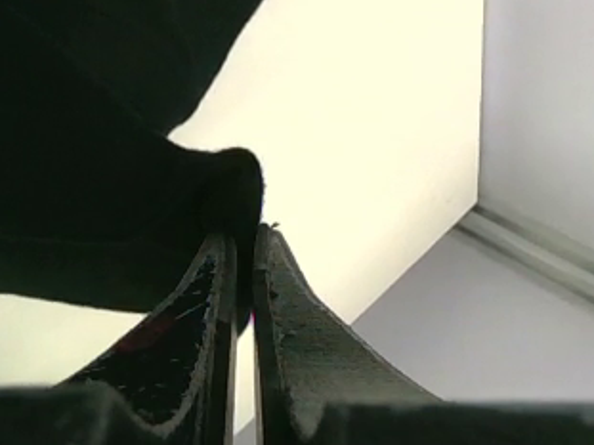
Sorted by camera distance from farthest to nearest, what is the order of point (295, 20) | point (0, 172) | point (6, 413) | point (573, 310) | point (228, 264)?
point (573, 310), point (295, 20), point (0, 172), point (228, 264), point (6, 413)

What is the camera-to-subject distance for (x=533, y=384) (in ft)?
1.728

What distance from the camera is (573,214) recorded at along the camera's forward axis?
545 mm

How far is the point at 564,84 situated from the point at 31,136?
37.6 cm

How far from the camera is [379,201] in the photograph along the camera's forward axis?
45.9 cm

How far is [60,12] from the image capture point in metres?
0.227

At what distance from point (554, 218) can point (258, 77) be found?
0.321 metres

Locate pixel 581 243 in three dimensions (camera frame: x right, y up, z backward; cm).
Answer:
(20.8, -1.4, -55.9)

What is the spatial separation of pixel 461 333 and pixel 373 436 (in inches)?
21.29

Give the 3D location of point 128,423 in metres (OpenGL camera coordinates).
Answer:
(-0.008, -0.010, -0.037)

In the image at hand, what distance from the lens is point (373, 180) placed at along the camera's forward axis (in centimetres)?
44.0

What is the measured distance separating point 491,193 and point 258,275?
19.43 inches

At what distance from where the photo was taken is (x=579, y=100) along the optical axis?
47.2 centimetres

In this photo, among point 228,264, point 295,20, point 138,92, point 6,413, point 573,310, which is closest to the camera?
point 6,413

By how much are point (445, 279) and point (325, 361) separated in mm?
514

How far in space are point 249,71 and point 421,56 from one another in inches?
5.37

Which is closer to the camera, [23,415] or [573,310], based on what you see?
[23,415]

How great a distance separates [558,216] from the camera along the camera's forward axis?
55.8 centimetres

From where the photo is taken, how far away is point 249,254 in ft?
0.438

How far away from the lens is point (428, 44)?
0.418 meters

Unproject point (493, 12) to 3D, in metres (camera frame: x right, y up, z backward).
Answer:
(0.122, 0.131, -0.459)

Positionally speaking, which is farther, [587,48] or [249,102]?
[587,48]

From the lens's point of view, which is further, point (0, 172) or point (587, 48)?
point (587, 48)
